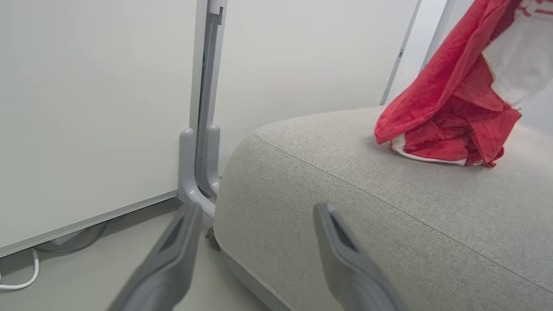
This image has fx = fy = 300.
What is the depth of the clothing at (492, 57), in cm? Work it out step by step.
True size ≈ 12.6 cm
Endpoints: (453, 28), (538, 92)
Size in the image = √((538 − 453)² + (92 − 28)²) = 106 px
Distance from the camera = focal length × true size / size in the image = 300 × 12.6 / 106 = 35.7 cm
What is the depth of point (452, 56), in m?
0.357
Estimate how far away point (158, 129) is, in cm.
63.9
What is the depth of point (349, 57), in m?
1.058
